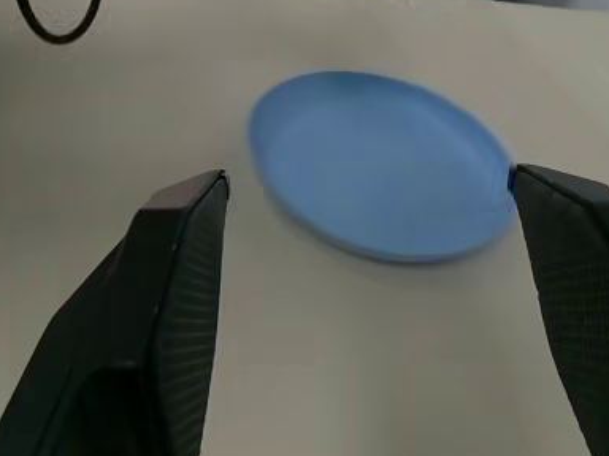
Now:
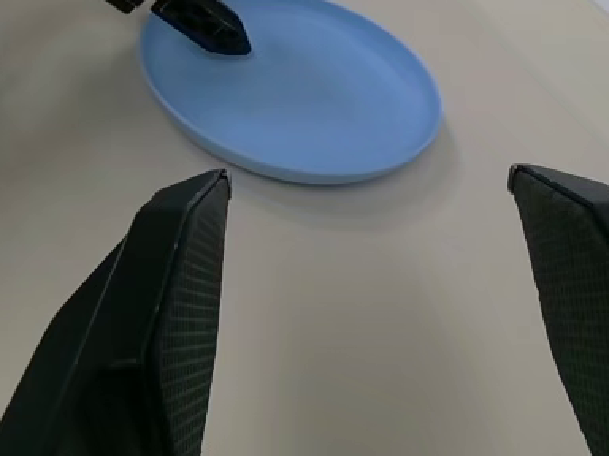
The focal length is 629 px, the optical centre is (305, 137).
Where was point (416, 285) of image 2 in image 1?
[478, 364]
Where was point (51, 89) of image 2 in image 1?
[169, 163]
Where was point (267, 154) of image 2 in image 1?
[349, 230]
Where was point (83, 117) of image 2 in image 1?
hidden
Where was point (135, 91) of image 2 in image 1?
[239, 166]
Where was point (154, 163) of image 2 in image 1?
[250, 233]
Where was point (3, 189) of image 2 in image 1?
hidden
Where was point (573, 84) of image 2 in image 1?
out of view
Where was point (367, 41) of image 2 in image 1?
[451, 124]
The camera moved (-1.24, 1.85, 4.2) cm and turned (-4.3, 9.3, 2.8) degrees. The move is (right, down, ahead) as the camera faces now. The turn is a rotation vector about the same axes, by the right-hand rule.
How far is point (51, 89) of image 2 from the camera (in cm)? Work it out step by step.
In image 1: (169, 163)
Lens distortion: small
Without the rotation = (169, 163) rotated by (4.3, -9.3, -2.8) degrees = (58, 125)
Parallax in y = 125 - 89 = 36 px
Pixels from centre = 125 - 137 = -12 px
Depth = (focal length * move down - pixels from centre * move ahead) / parallax = (629 * 1.85 - (-12) * 4.2) / 36 = (1163.65 - (-50.4)) / 36 = 1214.05 / 36 = 33.7 cm
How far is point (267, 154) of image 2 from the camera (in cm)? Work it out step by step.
In image 1: (349, 230)
Lens distortion: small
Without the rotation = (349, 230) rotated by (4.3, -9.3, -2.8) degrees = (250, 182)
Parallax in y = 182 - 154 = 28 px
Pixels from centre = 182 - 137 = 45 px
Depth = (focal length * move down - pixels from centre * move ahead) / parallax = (629 * 1.85 - 45 * 4.2) / 28 = (1163.65 - 189) / 28 = 974.65 / 28 = 34.8 cm
